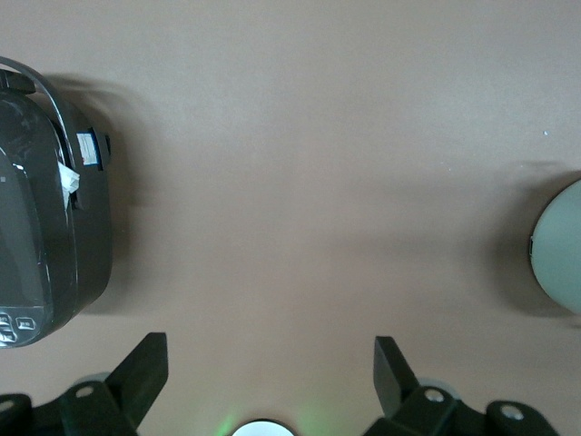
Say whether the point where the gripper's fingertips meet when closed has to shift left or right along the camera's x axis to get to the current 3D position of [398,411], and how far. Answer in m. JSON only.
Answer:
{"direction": "right", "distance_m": 0.040}

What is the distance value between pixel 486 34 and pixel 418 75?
0.116 meters

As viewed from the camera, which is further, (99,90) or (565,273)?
(99,90)

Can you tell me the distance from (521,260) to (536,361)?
209mm

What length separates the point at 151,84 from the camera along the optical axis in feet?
1.854

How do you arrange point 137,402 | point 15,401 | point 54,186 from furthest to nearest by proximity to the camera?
point 54,186 > point 137,402 > point 15,401

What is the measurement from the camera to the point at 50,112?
0.465 meters

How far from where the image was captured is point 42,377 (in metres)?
0.697

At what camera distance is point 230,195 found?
1.980ft

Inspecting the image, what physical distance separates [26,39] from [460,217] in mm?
764

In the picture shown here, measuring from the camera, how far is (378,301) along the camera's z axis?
641mm

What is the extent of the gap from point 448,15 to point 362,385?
0.659 metres

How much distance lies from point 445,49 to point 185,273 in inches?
22.53

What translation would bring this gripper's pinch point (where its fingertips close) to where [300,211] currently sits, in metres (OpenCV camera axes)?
(0.022, -0.081, 0.442)

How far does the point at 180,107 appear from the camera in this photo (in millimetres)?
572

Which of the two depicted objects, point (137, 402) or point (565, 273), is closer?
point (137, 402)

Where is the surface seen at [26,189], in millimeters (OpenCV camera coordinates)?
(-317, -39, 414)

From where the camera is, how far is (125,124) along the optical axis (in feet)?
1.904

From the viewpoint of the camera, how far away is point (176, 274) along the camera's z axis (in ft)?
2.100

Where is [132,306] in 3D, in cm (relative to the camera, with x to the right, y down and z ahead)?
(-30.3, 15.9, 65.7)

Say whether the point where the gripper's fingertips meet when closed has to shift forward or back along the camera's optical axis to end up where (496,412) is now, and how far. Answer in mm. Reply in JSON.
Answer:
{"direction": "back", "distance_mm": 67}

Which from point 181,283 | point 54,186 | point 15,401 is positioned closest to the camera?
point 15,401

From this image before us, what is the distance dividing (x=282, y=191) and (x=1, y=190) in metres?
0.377

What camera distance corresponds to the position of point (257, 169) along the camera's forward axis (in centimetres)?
59.2

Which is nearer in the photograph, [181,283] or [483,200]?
[483,200]

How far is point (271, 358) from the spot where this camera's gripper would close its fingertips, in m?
0.549

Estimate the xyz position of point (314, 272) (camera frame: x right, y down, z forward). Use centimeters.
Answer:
(3.8, 9.0, 63.1)
